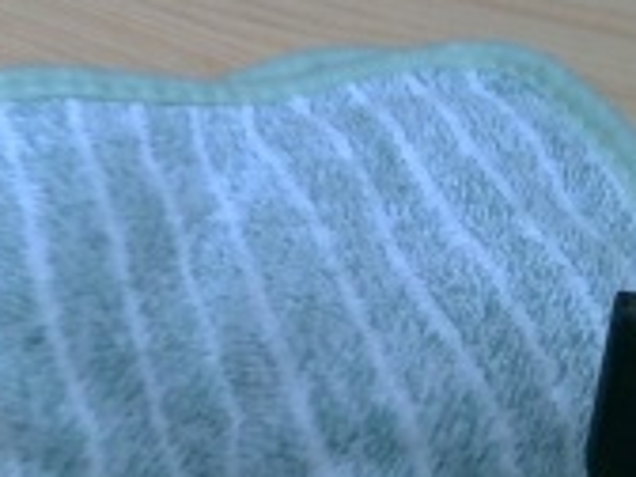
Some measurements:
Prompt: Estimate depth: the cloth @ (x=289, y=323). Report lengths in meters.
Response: 0.130 metres

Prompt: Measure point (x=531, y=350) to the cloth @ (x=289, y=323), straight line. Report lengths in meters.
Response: 0.037 metres

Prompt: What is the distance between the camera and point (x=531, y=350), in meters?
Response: 0.130 metres

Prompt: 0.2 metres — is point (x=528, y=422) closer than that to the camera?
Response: Yes

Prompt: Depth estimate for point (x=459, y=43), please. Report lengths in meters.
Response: 0.197 metres

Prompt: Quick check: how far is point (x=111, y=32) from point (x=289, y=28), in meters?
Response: 0.046 metres

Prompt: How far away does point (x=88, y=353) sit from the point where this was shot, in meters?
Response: 0.126 metres

